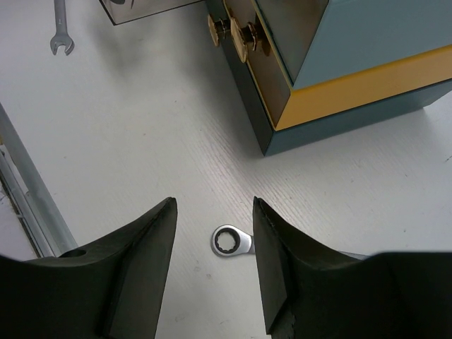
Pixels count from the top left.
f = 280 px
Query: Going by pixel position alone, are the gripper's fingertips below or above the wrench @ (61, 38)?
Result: below
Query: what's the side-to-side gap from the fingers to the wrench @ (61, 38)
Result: 0.226 m left
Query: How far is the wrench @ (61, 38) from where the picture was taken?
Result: approx. 0.383 m
